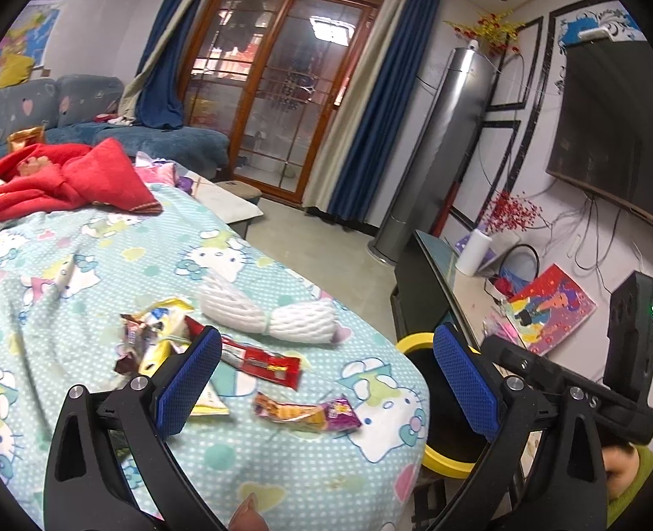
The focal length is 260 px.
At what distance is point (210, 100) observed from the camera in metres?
1.995

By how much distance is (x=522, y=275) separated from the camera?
2.902 ft

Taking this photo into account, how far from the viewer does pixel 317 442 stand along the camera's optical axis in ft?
0.550

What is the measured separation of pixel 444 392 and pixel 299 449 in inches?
15.55

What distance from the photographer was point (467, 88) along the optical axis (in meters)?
1.289

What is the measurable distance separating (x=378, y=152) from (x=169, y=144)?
4.978 ft

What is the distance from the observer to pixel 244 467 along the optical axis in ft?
0.428

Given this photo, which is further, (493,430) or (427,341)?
(427,341)

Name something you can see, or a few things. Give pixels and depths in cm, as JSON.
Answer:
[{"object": "blanket", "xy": [283, 467], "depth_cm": 14.0}]

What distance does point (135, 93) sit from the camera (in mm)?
1411

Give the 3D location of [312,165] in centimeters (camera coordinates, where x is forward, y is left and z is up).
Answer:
(220.9, 12.2, 89.7)

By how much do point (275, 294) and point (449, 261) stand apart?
0.989 meters

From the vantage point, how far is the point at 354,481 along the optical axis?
0.454 feet

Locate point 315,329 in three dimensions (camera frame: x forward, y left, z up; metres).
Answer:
(0.237, 0.010, -0.060)

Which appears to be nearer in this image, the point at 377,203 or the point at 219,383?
the point at 219,383

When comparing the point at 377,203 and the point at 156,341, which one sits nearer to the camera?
the point at 156,341

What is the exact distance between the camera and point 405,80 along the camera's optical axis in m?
1.565

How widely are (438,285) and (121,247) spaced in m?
0.959
